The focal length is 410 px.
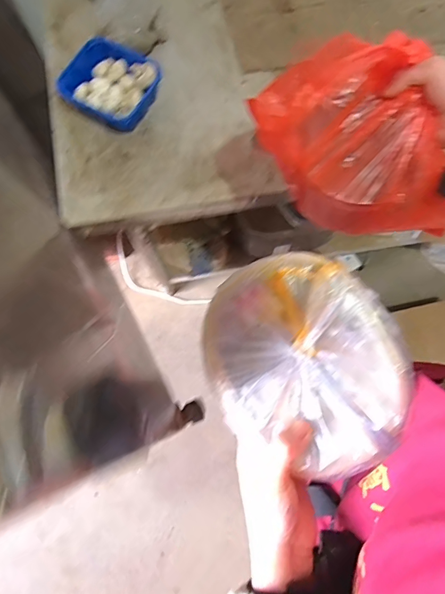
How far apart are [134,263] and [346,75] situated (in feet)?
3.309

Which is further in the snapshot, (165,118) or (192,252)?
(192,252)

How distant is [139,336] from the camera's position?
40.44 inches

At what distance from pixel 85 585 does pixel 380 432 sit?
3.566 ft

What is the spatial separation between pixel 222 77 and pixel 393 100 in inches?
14.98

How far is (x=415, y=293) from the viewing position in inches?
55.05

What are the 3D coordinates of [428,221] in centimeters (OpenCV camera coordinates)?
(22.7, -8.4, 45.7)

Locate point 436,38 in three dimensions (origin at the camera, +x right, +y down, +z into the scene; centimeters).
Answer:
(38.9, -47.0, 75.5)

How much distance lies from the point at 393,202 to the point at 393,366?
0.616ft

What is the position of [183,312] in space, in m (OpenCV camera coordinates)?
(-0.120, 0.049, 1.289)

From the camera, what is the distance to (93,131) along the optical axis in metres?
0.668

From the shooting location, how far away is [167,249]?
3.670ft

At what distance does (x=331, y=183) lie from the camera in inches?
17.07

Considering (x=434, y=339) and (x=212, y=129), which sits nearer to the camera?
(x=212, y=129)

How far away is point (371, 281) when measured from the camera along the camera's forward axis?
55.19 inches

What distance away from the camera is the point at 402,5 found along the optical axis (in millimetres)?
744

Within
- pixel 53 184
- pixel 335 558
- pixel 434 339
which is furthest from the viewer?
pixel 434 339

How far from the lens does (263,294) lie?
324 millimetres

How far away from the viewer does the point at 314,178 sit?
0.439 metres

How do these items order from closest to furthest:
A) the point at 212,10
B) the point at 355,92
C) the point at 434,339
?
the point at 355,92 < the point at 212,10 < the point at 434,339

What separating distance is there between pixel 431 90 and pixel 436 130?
0.036 m

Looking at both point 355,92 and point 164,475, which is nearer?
point 355,92

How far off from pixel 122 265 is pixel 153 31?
28.56 inches
